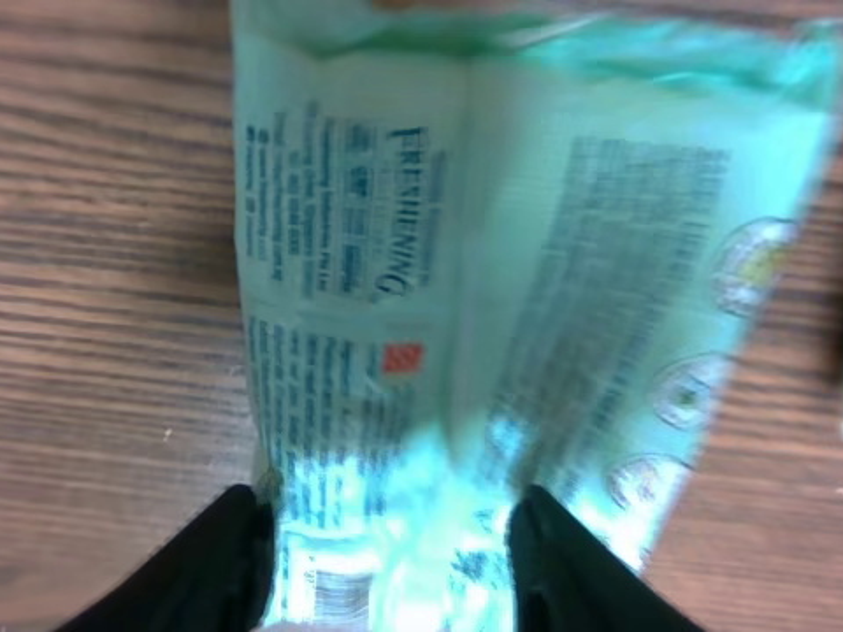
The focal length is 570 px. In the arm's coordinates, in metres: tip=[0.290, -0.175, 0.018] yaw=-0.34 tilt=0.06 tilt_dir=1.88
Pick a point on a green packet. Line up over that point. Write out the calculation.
Green packet: at (525, 176)
Where the gripper would land: (368, 518)
Error right in the image ≈ 0.020 m
Error up in the image ≈ 0.056 m
Image right, in the arm's axes = (cos(yaw), sin(yaw)) = (cos(-0.34), sin(-0.34)) = (0.943, -0.333)
Image up, in the arm's axes = (-sin(yaw), cos(yaw)) = (0.333, 0.943)
Move = error right · image right + error up · image up = 0.020 · (0.943, -0.333) + 0.056 · (0.333, 0.943) = (0.038, 0.046) m
New position = tip + move = (0.290, -0.175) + (0.038, 0.046) = (0.328, -0.129) m
Length of the move = √(0.038² + 0.046²) = 0.060 m
Lined up already (within 0.02 m)? 0.060 ≥ 0.02, so no
